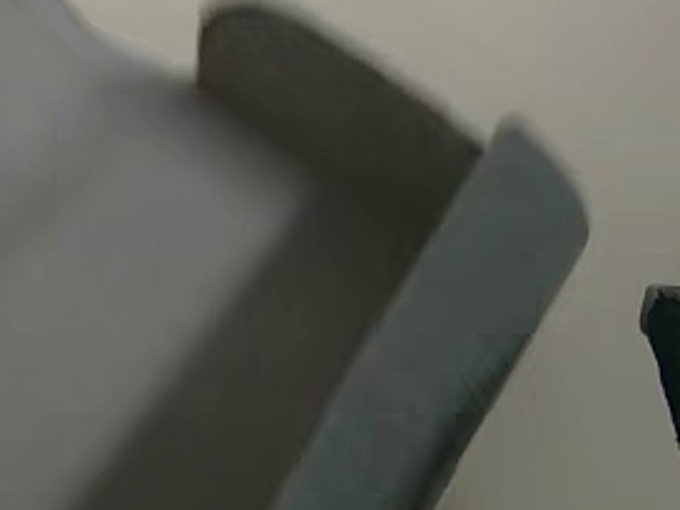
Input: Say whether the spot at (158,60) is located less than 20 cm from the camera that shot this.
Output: Yep.
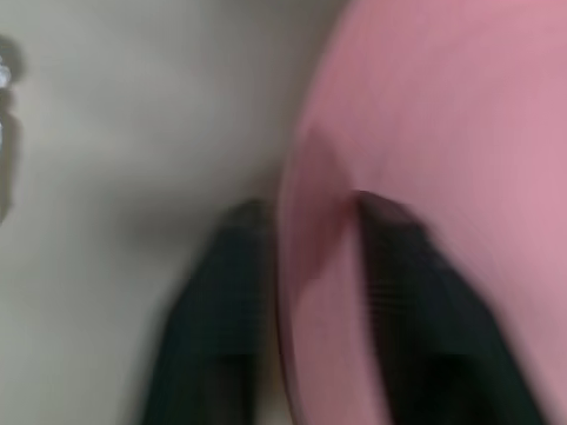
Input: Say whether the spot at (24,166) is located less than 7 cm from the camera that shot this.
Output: Nope.
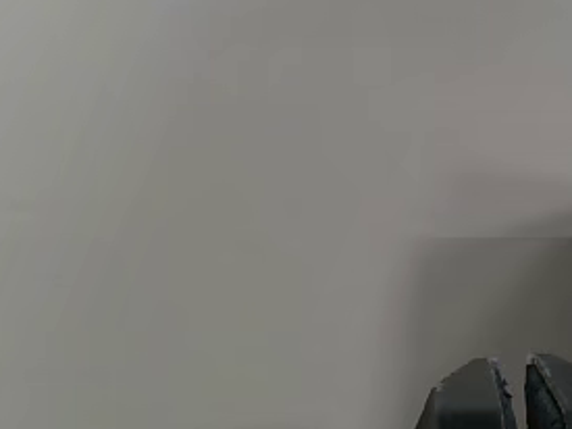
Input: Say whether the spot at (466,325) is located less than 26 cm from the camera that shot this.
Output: Yep.
